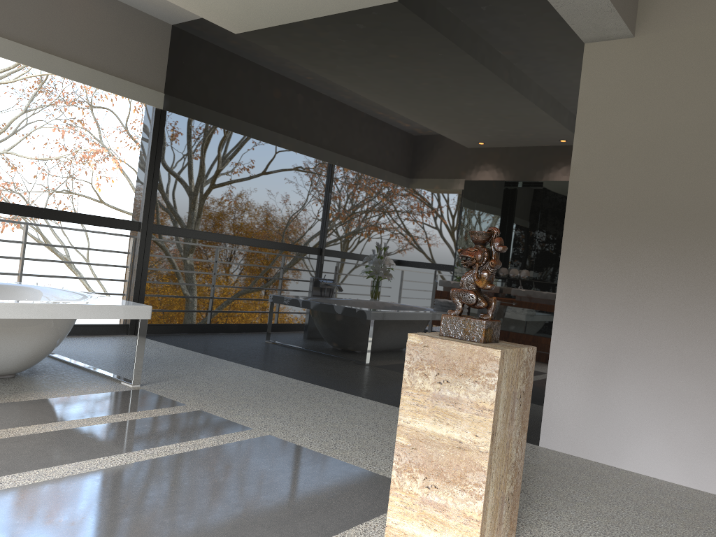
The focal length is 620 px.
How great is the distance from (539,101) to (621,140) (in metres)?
0.55

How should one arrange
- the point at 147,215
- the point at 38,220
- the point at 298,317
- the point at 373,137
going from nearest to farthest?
the point at 373,137, the point at 298,317, the point at 147,215, the point at 38,220

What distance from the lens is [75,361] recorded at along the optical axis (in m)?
4.27

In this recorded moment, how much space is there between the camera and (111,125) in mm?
7702

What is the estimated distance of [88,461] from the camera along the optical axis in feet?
8.08

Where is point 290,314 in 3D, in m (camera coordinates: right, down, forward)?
(-0.52, 0.40, 4.75)

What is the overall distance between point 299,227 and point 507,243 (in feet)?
5.58

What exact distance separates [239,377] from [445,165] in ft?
6.85

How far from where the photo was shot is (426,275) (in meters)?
4.06

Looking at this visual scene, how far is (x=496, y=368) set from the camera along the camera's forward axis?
6.01 feet

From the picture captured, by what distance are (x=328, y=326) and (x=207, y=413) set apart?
1.33 metres

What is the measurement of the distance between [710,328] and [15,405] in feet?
11.5

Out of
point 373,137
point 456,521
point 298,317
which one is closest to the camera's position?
point 456,521

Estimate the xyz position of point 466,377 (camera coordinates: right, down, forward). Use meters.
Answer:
(0.33, 0.35, 1.89)

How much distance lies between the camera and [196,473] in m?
2.48

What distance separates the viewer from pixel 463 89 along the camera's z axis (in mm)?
3999

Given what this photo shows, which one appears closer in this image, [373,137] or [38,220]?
[373,137]

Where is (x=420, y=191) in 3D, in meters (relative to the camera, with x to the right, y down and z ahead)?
(0.42, -0.47, 4.13)

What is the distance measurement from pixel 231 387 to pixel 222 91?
8.81 ft

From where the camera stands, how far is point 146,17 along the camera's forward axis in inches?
226

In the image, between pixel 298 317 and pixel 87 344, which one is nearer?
pixel 298 317

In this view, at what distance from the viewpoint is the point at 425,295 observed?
159 inches

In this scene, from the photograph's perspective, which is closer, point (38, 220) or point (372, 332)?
point (372, 332)
